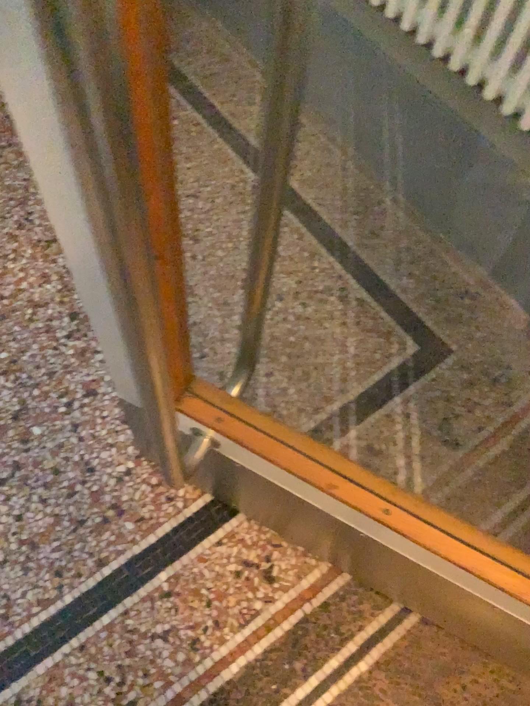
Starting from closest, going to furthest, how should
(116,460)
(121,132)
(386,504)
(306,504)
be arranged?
(121,132) < (386,504) < (306,504) < (116,460)

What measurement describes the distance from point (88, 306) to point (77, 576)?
0.64m

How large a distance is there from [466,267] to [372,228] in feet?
0.82

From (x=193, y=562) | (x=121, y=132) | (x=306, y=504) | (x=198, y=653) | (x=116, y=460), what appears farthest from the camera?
(x=116, y=460)

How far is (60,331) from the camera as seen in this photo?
1.30m

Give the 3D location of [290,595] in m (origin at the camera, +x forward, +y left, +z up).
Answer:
(1.08, -0.05, -0.46)

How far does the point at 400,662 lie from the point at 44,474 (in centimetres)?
75

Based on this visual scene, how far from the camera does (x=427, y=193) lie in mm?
1458

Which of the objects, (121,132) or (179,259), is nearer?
(121,132)

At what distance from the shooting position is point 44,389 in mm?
1233

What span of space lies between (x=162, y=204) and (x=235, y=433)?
384 mm

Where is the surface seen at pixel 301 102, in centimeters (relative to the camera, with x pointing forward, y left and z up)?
(160, -10, 66)

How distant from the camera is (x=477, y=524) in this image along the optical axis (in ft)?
3.84

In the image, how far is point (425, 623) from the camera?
107 centimetres

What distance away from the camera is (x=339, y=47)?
4.78 feet

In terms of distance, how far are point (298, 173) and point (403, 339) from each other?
55 centimetres

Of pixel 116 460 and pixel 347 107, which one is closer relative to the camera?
pixel 116 460

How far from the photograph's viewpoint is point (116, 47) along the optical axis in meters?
0.21

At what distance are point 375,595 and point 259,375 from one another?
0.49 metres

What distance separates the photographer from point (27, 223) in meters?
1.45

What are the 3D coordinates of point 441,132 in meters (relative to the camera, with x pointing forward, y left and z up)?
(1.33, -0.40, 0.48)

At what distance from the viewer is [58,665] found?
1.00 meters

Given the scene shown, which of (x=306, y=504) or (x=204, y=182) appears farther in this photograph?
(x=204, y=182)
